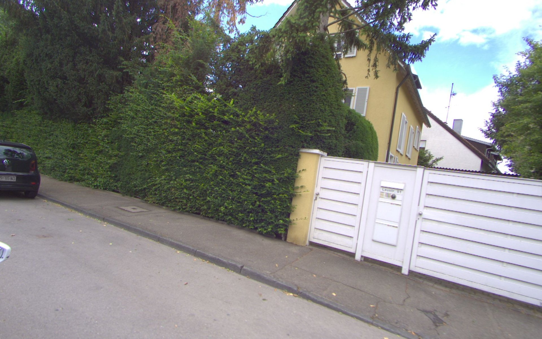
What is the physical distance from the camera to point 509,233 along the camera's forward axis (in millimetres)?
4428

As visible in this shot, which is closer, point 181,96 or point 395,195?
point 395,195

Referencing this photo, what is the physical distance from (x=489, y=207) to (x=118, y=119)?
34.6 feet

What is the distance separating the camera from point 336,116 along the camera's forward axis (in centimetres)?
657

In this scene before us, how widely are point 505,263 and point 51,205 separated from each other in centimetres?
1001

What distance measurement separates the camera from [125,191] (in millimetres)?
9319

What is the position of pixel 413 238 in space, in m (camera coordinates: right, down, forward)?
(2.56, 1.07, 5.06)

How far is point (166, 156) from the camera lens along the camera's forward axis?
802cm

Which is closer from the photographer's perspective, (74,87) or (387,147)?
(74,87)

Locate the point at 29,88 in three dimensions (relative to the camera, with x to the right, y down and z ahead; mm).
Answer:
(-10872, -3823, 12478)

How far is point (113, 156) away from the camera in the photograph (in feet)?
31.4

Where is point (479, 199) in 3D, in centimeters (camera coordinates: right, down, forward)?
(344, 35, 463)

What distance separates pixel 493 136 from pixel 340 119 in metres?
12.2

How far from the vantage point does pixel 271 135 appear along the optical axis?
20.4 feet

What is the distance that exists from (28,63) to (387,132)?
1452cm

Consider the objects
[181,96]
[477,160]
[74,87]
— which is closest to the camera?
[181,96]

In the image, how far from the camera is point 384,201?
5354 millimetres

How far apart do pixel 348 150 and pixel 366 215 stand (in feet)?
11.4

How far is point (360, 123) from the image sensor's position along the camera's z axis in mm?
8198

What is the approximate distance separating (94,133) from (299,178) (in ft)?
27.0

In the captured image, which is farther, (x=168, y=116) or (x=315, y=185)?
(x=168, y=116)

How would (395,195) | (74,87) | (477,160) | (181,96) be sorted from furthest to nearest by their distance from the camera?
1. (477,160)
2. (74,87)
3. (181,96)
4. (395,195)

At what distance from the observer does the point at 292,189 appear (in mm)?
6019
